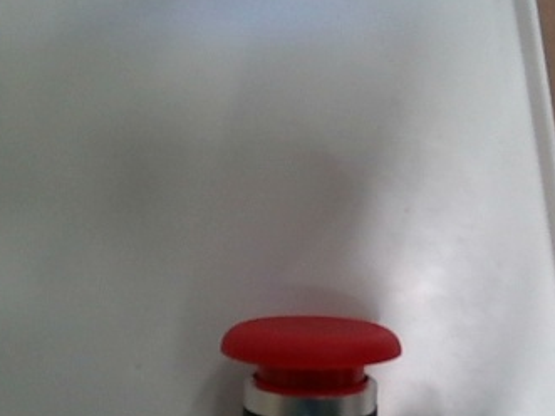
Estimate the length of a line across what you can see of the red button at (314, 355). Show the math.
True size ≈ 3.6 cm
Endpoints: (227, 355), (398, 355)
Size in pixels = 398 - 227 = 171 px
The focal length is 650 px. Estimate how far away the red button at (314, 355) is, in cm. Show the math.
Depth = focal length × true size / size in pixels = 650 × 3.6 / 171 = 13.7 cm
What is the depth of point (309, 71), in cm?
15.4
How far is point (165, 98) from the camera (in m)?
0.152
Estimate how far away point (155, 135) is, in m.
0.153
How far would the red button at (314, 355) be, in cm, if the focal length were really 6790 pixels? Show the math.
Depth = focal length × true size / size in pixels = 6790 × 3.6 / 171 = 142.9 cm
